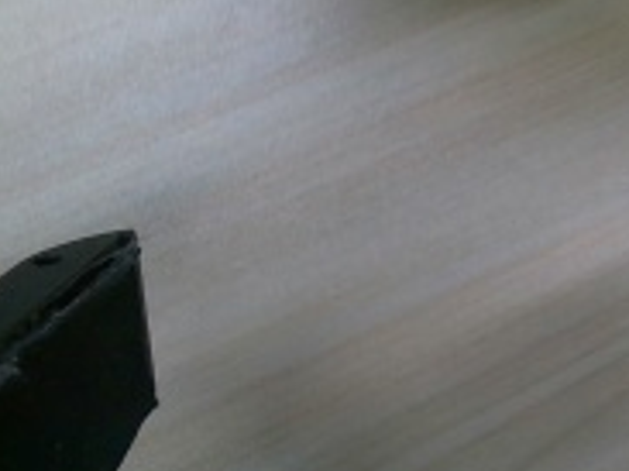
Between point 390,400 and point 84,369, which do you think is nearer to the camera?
point 84,369

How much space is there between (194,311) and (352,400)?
3.0 centimetres

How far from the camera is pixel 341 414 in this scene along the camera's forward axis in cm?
12.2

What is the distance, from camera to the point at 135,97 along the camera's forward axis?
0.13m

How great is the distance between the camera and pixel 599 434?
0.12 metres

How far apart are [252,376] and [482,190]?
48 millimetres

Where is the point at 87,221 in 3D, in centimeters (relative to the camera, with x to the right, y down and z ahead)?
(-3.7, -0.2, 13.1)

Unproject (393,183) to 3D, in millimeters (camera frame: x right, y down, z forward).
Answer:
(14, -9, 124)

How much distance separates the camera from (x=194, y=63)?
130 millimetres

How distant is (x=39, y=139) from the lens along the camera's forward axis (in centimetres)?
13.3

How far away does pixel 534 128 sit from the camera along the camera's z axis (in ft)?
0.40

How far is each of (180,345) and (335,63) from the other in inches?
2.10

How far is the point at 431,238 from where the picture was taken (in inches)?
4.81

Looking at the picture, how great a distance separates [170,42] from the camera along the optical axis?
13.1 centimetres

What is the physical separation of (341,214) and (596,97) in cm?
4.7

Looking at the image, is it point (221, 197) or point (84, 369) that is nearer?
point (84, 369)

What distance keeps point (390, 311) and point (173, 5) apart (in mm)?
64

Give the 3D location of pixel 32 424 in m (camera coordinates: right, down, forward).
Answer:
(-0.025, 0.017, 0.073)

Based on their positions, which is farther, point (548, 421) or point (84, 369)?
point (548, 421)

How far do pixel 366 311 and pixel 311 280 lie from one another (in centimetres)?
1.0

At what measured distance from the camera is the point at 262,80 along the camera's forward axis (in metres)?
0.13
